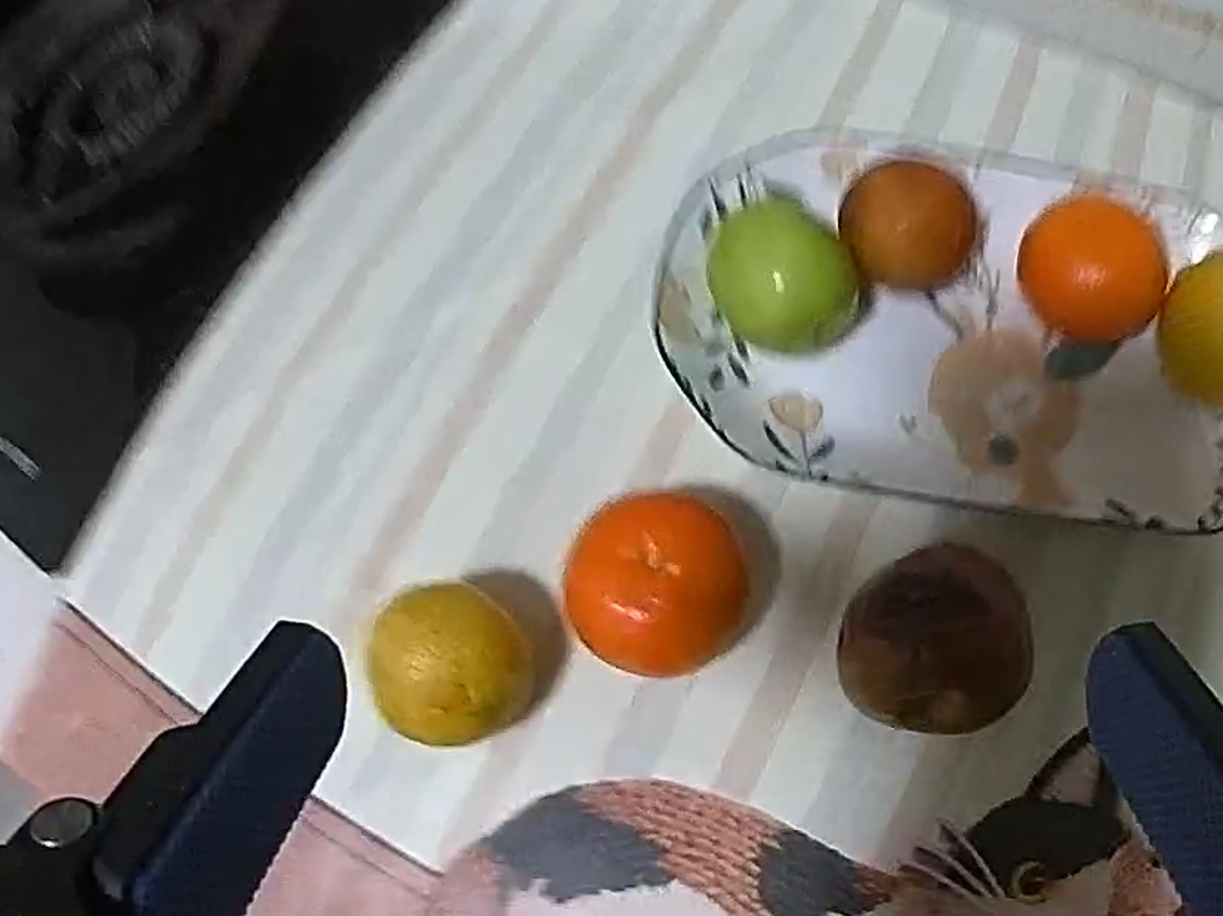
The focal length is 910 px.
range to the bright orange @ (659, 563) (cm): 29
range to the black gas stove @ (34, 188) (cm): 41
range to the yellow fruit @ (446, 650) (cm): 28
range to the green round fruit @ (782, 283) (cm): 33
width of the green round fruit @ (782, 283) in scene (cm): 5
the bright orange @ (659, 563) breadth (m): 0.06
